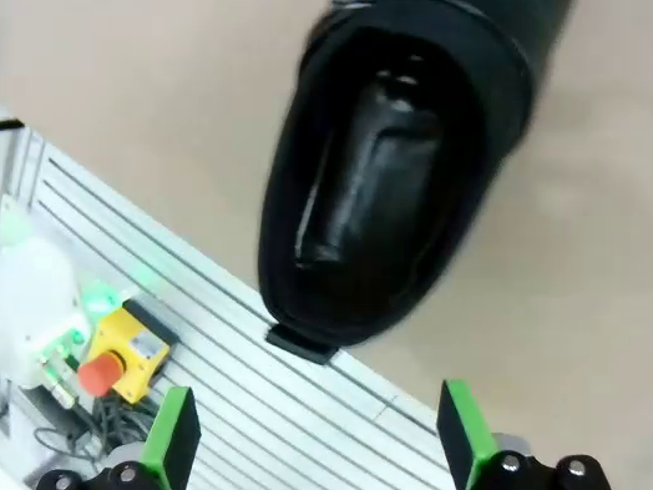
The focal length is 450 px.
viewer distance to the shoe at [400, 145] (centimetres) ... 14.4
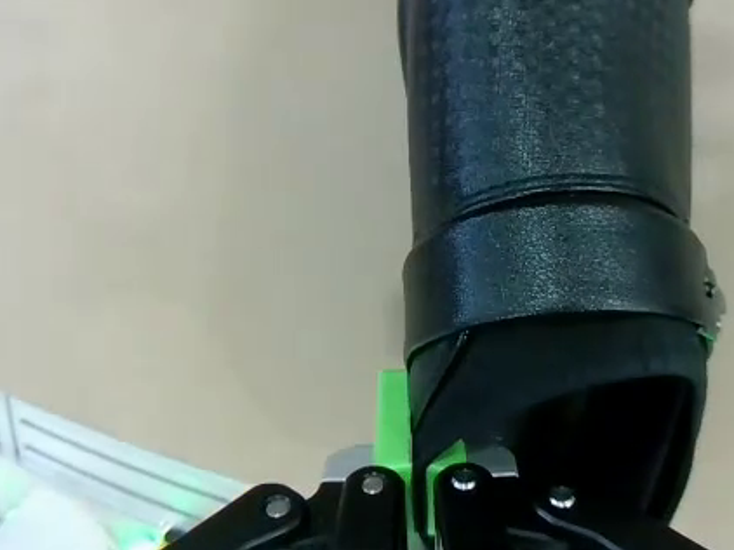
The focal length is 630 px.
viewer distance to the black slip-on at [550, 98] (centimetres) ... 11.7
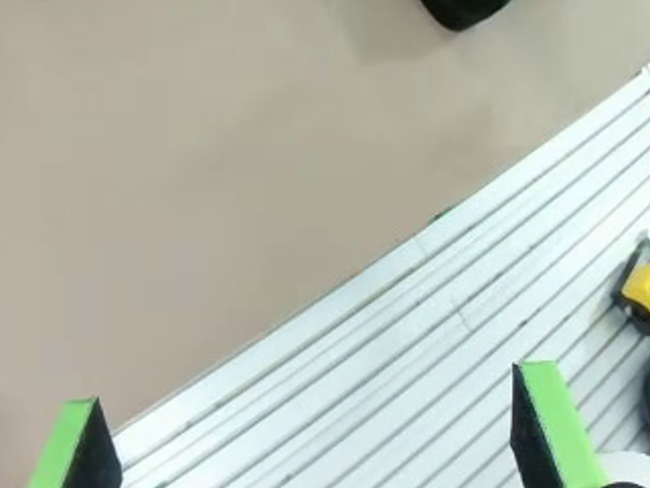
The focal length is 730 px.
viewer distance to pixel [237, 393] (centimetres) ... 63.7
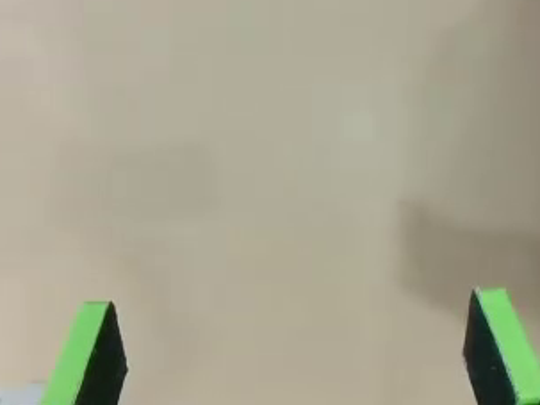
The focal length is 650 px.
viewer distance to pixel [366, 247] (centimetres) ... 31.7
